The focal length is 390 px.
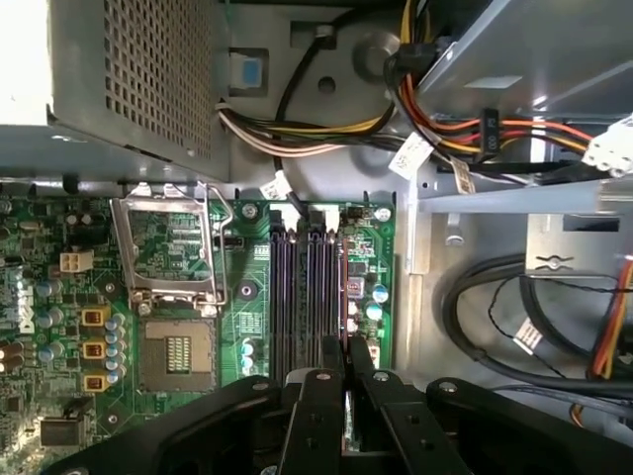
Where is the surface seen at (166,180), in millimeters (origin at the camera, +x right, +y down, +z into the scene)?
(-73, -30, 188)

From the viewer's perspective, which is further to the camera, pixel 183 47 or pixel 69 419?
pixel 69 419

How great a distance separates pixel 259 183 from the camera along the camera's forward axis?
0.718 ft

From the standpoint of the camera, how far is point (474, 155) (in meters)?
0.190

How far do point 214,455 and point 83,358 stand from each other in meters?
0.159

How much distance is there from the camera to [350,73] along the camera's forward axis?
21.6cm

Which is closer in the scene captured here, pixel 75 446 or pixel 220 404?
pixel 220 404

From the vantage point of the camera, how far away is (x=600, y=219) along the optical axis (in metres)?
0.172

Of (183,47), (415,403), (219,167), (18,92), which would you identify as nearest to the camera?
(18,92)

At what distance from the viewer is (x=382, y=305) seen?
0.215 m

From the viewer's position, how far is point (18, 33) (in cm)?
6.7

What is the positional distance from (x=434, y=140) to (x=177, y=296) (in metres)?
0.152

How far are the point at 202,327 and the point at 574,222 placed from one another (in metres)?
0.191

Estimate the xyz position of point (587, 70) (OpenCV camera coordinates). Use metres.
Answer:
(0.097, -0.062, 0.139)

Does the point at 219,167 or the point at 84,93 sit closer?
the point at 84,93

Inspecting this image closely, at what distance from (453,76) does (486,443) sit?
0.409 ft

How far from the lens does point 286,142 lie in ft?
0.674

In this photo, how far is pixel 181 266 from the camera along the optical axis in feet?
0.698

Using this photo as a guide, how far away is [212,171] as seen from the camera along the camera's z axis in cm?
18.2

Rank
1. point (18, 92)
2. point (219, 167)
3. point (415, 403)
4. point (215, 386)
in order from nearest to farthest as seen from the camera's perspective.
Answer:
point (18, 92) → point (415, 403) → point (219, 167) → point (215, 386)

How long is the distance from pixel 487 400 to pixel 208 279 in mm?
149

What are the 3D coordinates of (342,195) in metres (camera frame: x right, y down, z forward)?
(0.014, -0.026, 0.221)

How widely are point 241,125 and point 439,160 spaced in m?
0.101
